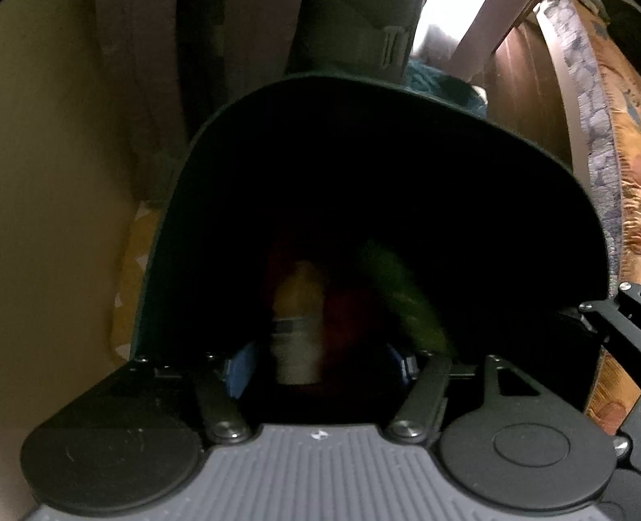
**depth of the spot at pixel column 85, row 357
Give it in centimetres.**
32.9 centimetres

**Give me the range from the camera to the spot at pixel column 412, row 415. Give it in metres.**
0.066 metres

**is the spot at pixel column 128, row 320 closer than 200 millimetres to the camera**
Nope

